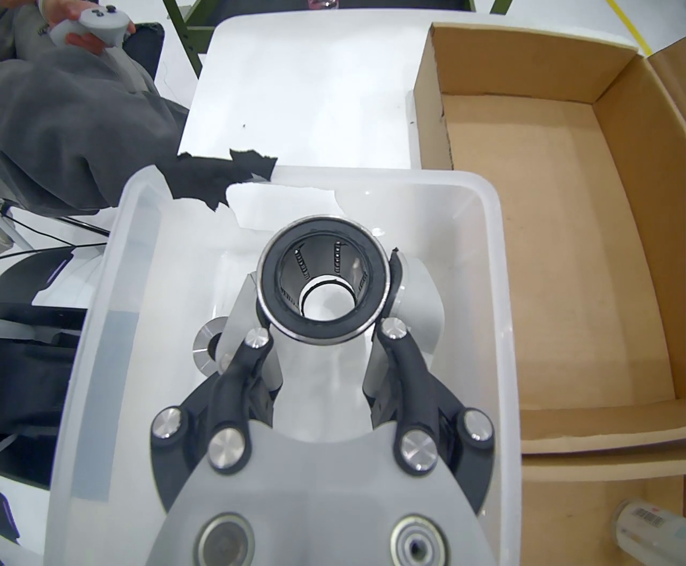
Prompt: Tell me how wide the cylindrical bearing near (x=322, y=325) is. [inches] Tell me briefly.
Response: Edge to edge, the cylindrical bearing near (x=322, y=325) spans 2.1 inches.

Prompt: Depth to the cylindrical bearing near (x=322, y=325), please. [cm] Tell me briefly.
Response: The cylindrical bearing near (x=322, y=325) is at a depth of 9.8 centimetres.

